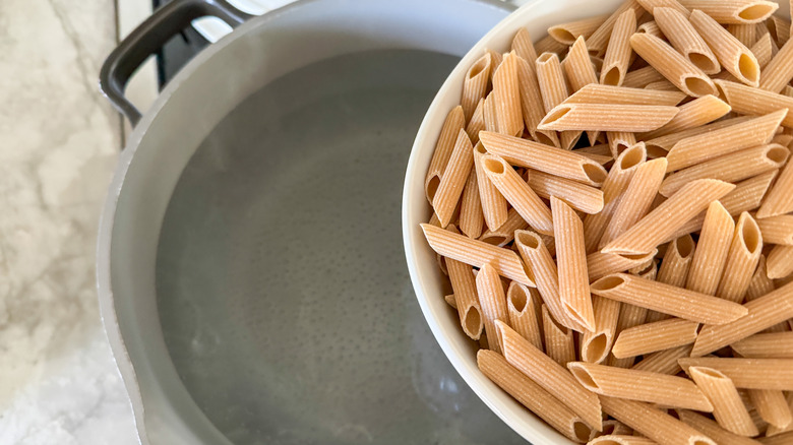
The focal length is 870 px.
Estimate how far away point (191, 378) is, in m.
0.350
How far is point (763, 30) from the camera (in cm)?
30.7
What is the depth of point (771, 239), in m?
0.270
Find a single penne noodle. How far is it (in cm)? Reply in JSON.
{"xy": [667, 300], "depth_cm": 27.2}
